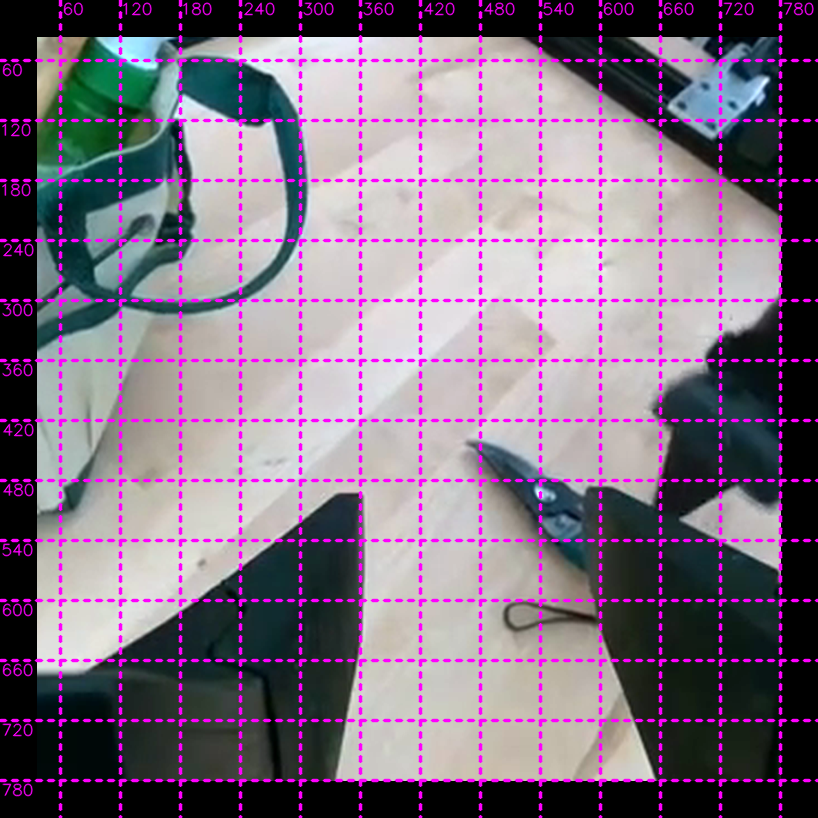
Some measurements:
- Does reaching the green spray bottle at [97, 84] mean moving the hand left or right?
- Left
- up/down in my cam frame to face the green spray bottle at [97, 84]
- Up
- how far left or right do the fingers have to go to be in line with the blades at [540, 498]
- Right: 6.3 centimeters
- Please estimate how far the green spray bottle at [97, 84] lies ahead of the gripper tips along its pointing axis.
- 21.0 centimeters
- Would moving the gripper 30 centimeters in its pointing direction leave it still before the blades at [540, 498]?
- No
